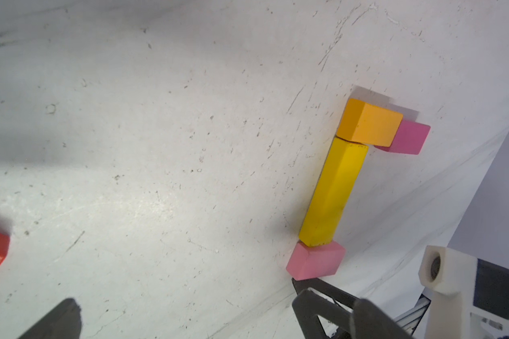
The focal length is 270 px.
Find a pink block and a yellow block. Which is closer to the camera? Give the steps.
Pink block: at (315, 262), depth ≈ 25.0 cm
Yellow block: at (345, 159), depth ≈ 21.6 cm
Comparison: 21.6 < 25.0
Answer: yellow block
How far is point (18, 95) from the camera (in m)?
0.111
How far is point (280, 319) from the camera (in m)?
0.290
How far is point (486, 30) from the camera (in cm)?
28.4
